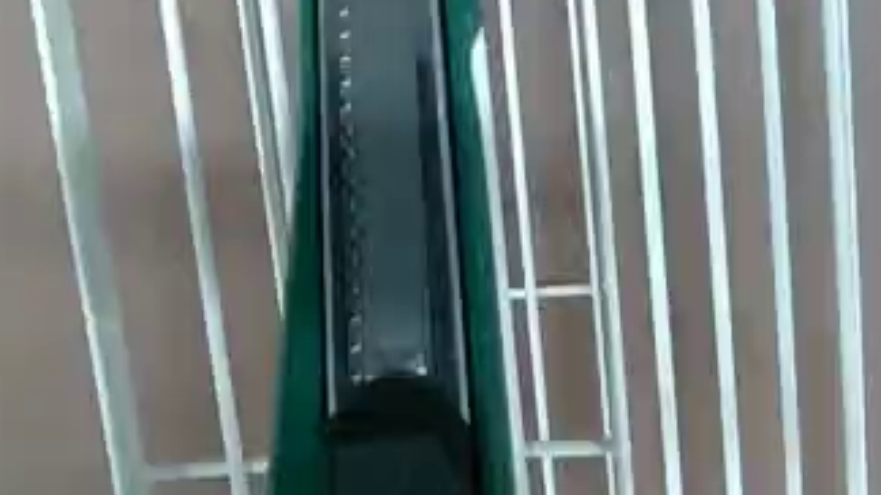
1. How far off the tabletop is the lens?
The camera is at 34.3 cm.
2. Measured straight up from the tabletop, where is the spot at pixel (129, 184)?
It's 0.0 cm up.
